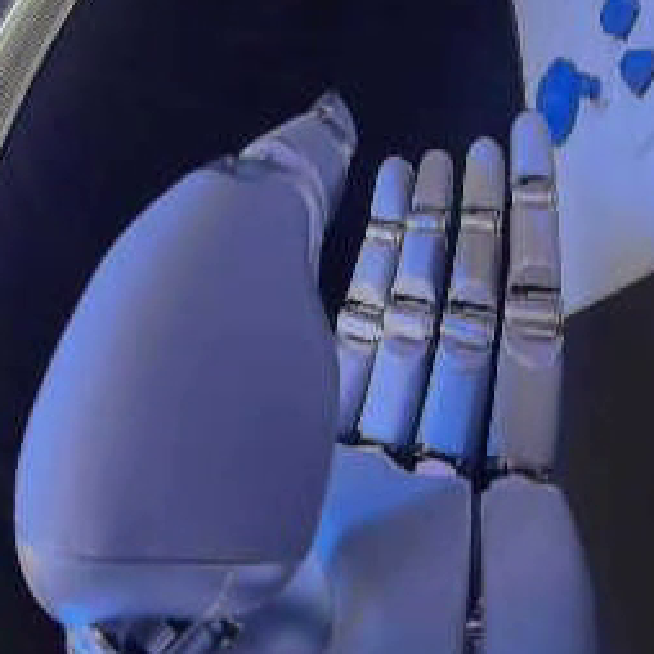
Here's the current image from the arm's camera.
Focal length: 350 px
> If I drew a straight line from the spot at pixel (x=225, y=78) to the spot at pixel (x=526, y=37), how long would it be, in centimetres?
67.9
> Say which is more distant from the camera: the spot at pixel (x=225, y=78) or the spot at pixel (x=16, y=88).
spot at pixel (x=16, y=88)
> Measure the straight-line distance from the spot at pixel (x=171, y=34) to the spot at pixel (x=21, y=199). Give it in centimetres.
65.5
> Next: the spot at pixel (x=171, y=34) or the spot at pixel (x=526, y=37), which is closer to the camera?
spot at pixel (x=526, y=37)
> Roughly how far is the spot at pixel (x=16, y=88) from the spot at pixel (x=158, y=145) in the actual scene, in centimetres?
82.5
> Let me know the depth of the spot at pixel (x=119, y=101). Give it in centimetres.
78.0
